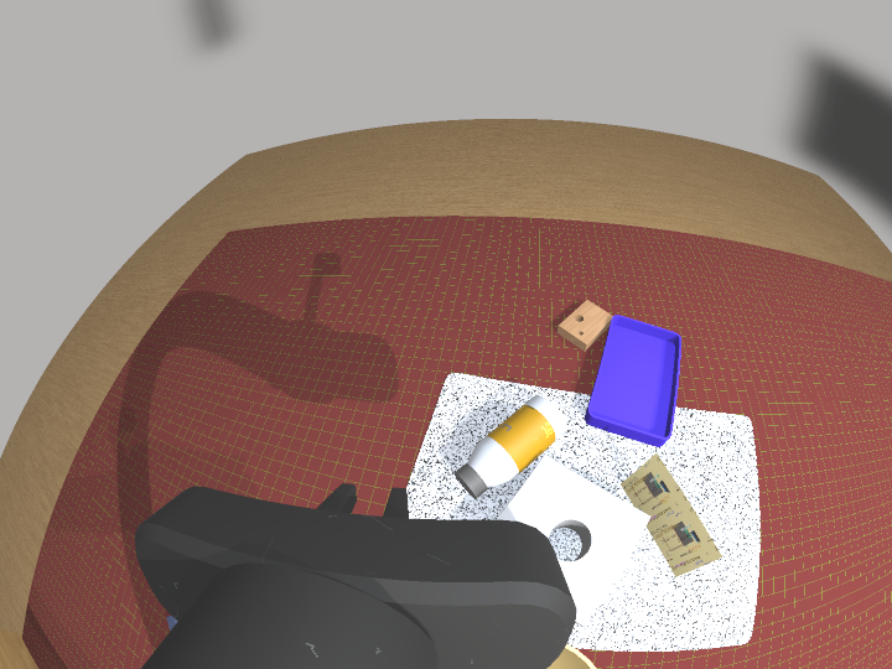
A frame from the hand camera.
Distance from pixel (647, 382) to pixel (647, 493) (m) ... 0.135
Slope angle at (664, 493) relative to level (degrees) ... 73
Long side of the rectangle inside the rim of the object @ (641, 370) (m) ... 0.140
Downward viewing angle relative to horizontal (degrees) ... 49
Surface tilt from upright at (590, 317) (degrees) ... 89
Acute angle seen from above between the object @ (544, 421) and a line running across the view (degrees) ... 38
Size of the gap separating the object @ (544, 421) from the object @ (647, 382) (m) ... 0.031
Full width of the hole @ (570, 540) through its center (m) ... 0.034
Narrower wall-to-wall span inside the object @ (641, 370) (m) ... 0.086
